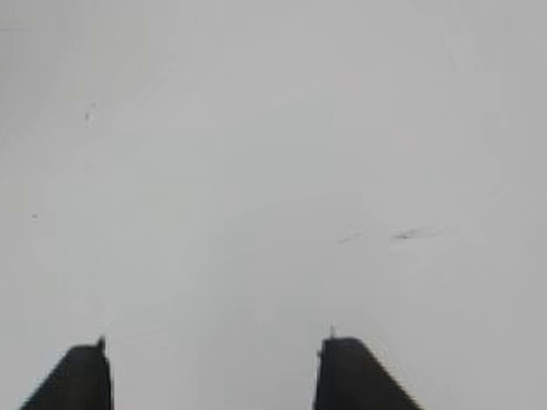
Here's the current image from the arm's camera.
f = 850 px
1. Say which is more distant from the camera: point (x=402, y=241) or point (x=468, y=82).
point (x=468, y=82)
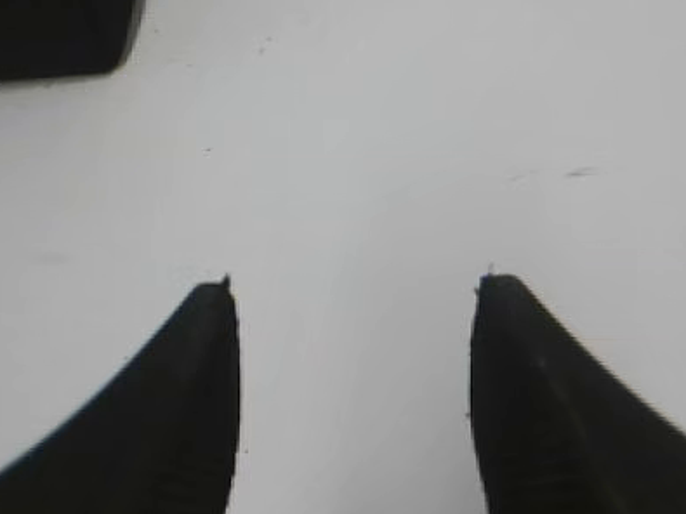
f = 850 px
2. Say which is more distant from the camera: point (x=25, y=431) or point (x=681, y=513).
point (x=25, y=431)
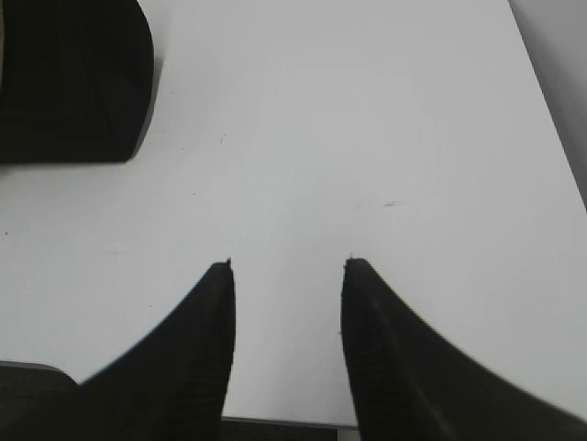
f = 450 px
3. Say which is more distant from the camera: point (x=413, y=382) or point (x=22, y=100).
point (x=22, y=100)
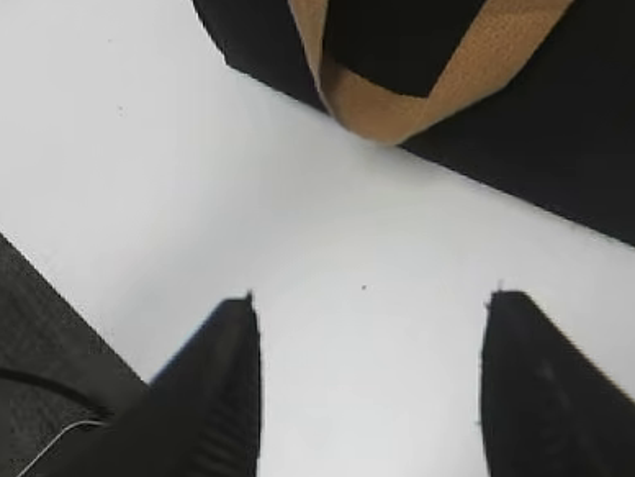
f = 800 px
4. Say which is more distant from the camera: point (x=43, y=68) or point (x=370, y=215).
point (x=43, y=68)
